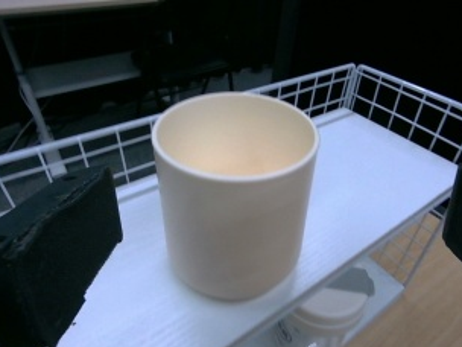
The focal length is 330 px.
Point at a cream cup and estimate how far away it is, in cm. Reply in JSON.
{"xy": [234, 189], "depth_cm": 13.4}
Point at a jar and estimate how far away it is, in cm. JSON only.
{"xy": [321, 320], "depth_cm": 26.5}
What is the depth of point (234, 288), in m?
0.178
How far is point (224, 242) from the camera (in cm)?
15.3
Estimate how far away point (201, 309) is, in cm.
18.4
